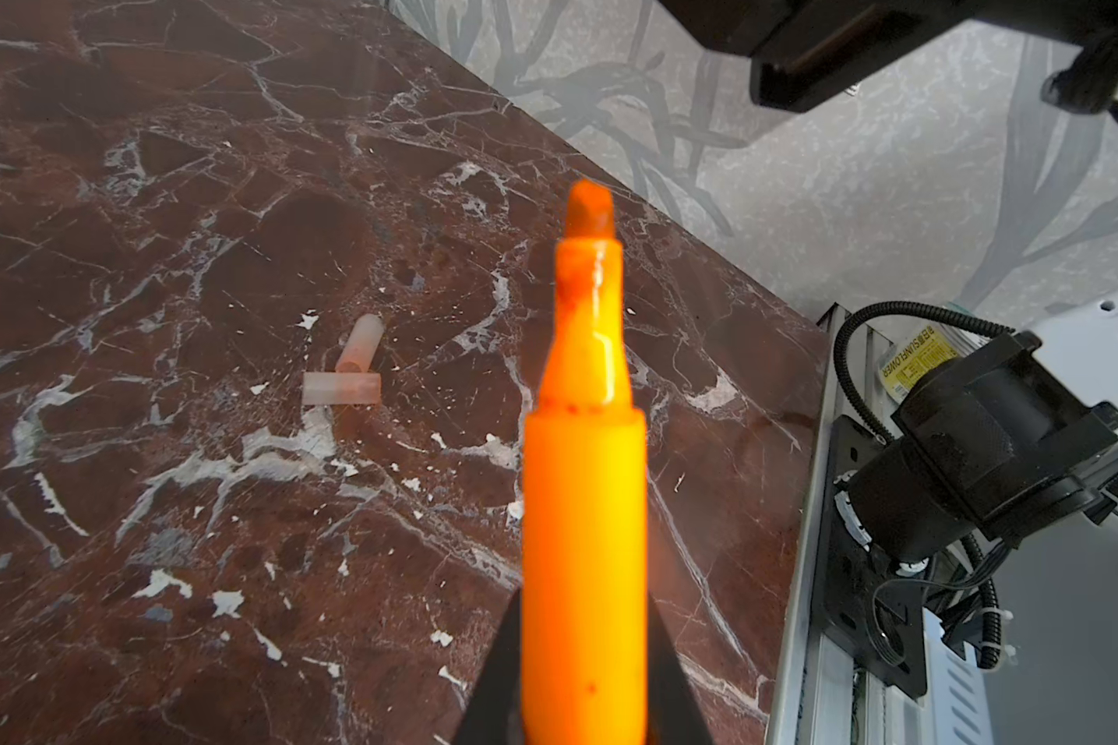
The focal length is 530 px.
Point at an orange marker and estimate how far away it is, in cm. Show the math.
Pixel: (586, 426)
Edges: (523, 484), (645, 484)
Size in the image = 645 - 523 = 122 px
Actual size ~ 1.4 cm
Depth = focal length * actual size / size in the image = 530 * 1.4 / 122 = 6.1 cm
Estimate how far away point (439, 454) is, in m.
0.277
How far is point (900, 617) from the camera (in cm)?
32.1
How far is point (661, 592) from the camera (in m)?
0.278
